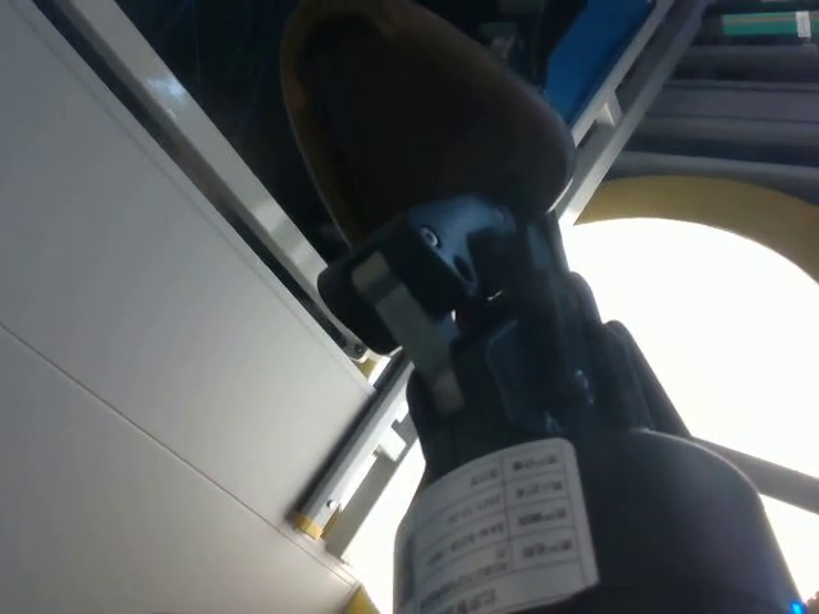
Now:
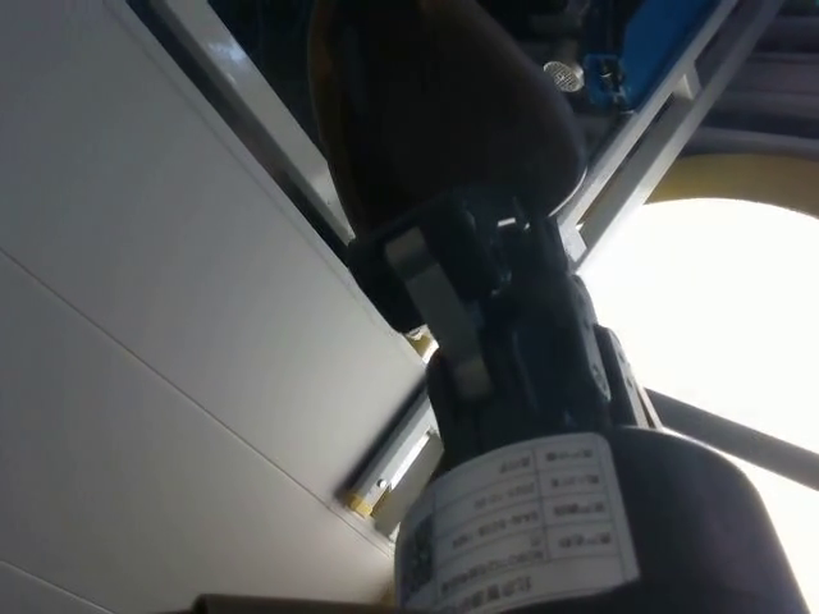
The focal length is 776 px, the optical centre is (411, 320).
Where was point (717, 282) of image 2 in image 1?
[645, 296]
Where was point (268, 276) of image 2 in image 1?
[212, 303]
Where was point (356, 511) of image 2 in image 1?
[307, 533]
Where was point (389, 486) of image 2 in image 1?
[339, 507]
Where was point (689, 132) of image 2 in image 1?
[613, 155]
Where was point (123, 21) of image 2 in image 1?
[63, 57]
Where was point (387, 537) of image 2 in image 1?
[338, 559]
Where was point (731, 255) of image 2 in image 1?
[656, 270]
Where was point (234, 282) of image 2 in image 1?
[179, 308]
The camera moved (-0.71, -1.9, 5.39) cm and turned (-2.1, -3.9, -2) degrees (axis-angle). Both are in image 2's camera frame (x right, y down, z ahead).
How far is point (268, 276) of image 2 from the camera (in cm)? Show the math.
Same point in image 1: (212, 303)
Lens distortion: small
With the camera's turn undone = (212, 303) rotated by (2.1, 3.9, 2) degrees = (268, 269)
Shift in y = 269 - 276 = -7 px, too small to triangulate
Estimated depth ≈ 155.3 cm
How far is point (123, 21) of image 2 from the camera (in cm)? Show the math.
Same point in image 1: (63, 57)
Lens distortion: small
With the camera's turn undone = (63, 57) rotated by (2.1, 3.9, 2) degrees = (130, 22)
Shift in x = 130 - 123 = 7 px, too small to triangulate
Estimated depth ≈ 121.9 cm
